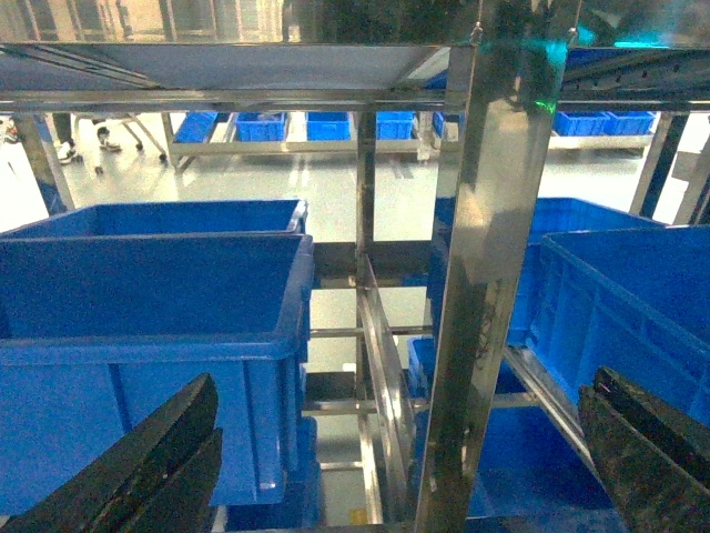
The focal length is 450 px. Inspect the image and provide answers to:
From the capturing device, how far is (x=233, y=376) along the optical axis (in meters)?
0.348

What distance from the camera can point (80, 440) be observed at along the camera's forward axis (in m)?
0.362

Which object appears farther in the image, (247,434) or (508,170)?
(247,434)

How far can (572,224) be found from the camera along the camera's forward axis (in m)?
1.029

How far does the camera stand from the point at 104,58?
0.790 feet

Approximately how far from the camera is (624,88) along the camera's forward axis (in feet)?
1.498

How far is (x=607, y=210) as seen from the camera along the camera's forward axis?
0.913m

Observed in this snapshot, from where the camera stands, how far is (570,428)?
1.786 ft

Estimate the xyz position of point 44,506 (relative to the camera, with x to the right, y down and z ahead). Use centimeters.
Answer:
(-4.6, 3.3, 6.4)

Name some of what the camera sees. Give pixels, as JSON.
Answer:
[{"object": "shelf", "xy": [488, 279]}]

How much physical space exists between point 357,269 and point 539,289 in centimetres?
48.6

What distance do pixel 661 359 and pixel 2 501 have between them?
57.5 cm

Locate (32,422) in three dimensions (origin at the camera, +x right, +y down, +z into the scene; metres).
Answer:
(-0.265, 0.115, 0.353)

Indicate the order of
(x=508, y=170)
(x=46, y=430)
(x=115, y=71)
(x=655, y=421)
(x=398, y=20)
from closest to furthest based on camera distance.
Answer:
(x=655, y=421)
(x=398, y=20)
(x=508, y=170)
(x=115, y=71)
(x=46, y=430)

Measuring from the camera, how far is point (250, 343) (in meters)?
0.331

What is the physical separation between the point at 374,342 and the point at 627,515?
0.649 m

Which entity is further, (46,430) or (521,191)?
(46,430)

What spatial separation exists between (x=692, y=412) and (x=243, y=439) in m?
0.362
